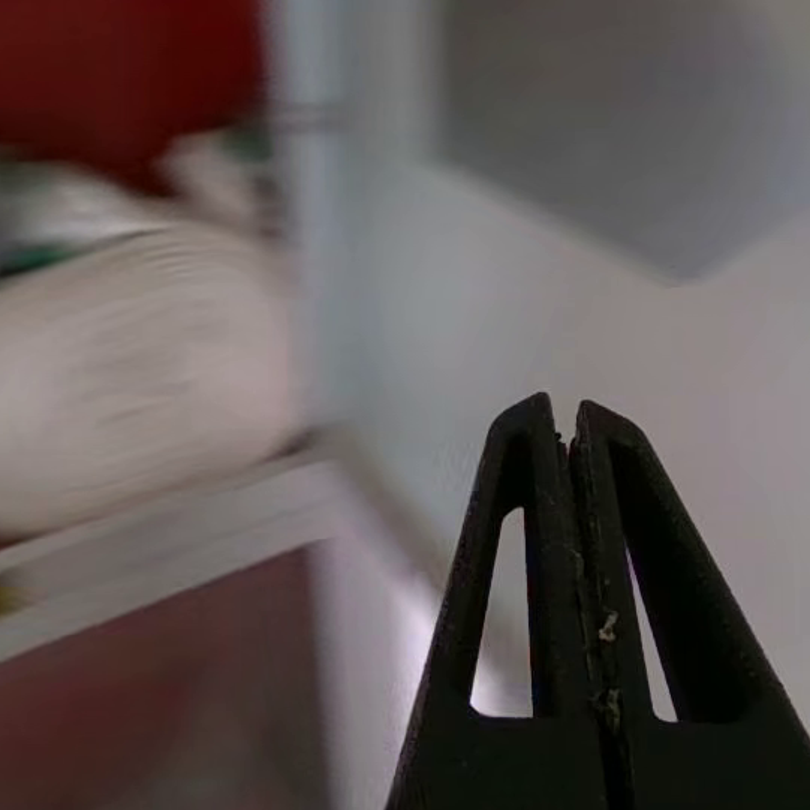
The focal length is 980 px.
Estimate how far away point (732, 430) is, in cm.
38.8
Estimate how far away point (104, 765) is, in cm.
79.5
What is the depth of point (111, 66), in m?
0.72
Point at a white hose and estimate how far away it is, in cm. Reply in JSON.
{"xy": [96, 385], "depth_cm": 69.4}
